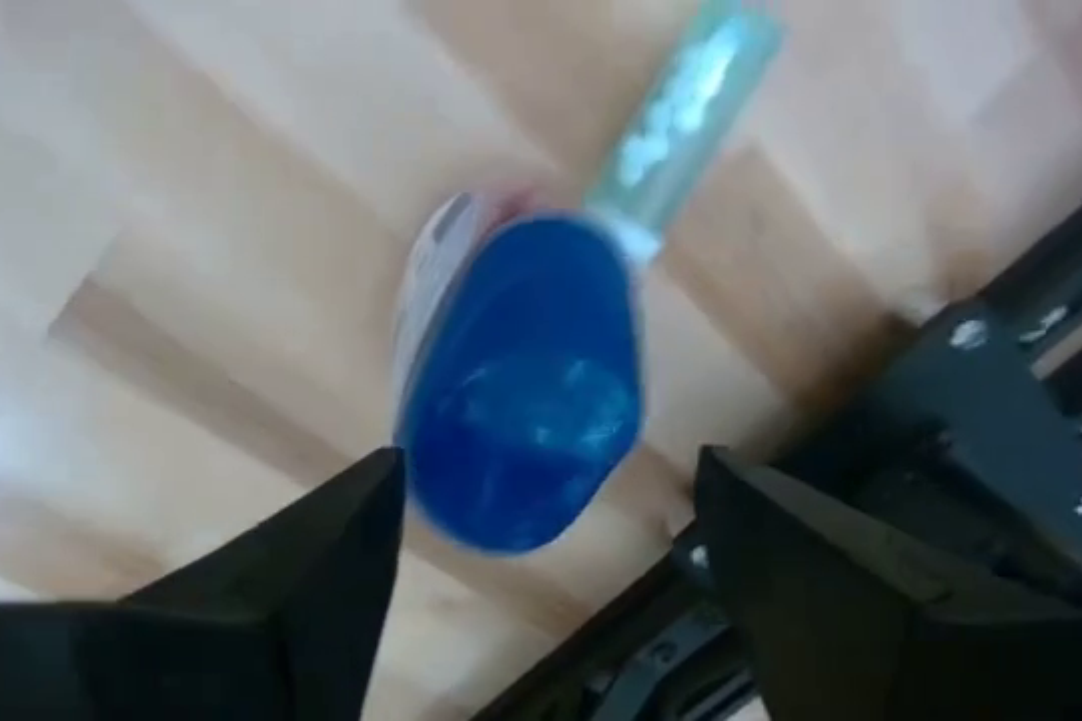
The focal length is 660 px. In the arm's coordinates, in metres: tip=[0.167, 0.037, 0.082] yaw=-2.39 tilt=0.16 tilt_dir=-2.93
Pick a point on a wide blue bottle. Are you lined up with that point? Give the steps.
Wide blue bottle: at (521, 381)
Where the gripper would land: (550, 453)
Offset right in the picture ≈ -0.005 m
Offset up in the picture ≈ 0.013 m
Picture right, in the arm's axes = (cos(yaw), sin(yaw)) = (cos(-2.39), sin(-2.39)) = (-0.731, -0.683)
Picture up, in the arm's axes = (-sin(yaw), cos(yaw)) = (0.683, -0.731)
Move = offset right · picture right + offset up · picture up = -0.005 · (-0.731, -0.683) + 0.013 · (0.683, -0.731) = (0.013, -0.006) m
Goal = tip + move = (0.167, 0.037) + (0.013, -0.006) = (0.180, 0.031) m
Distance to move = √(0.013² + (-0.006)²) = 0.014 m
Lined up (within 0.02 m)? 0.014 < 0.02, so yes
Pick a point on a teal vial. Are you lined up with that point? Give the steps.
Teal vial: at (686, 111)
Where the gripper would land: (550, 453)
Offset right in the picture ≈ 0.053 m
Offset up in the picture ≈ 0.051 m
Picture right, in the arm's axes = (cos(yaw), sin(yaw)) = (cos(-2.39), sin(-2.39)) = (-0.731, -0.683)
Picture up, in the arm's axes = (-sin(yaw), cos(yaw)) = (0.683, -0.731)
Move = offset right · picture right + offset up · picture up = 0.053 · (-0.731, -0.683) + 0.051 · (0.683, -0.731) = (-0.004, -0.073) m
Goal = tip + move = (0.167, 0.037) + (-0.004, -0.073) = (0.163, -0.036) m
Distance to move = √((-0.004)² + (-0.073)²) = 0.073 m
Lined up (within 0.02 m)? 0.073 ≥ 0.02, so no
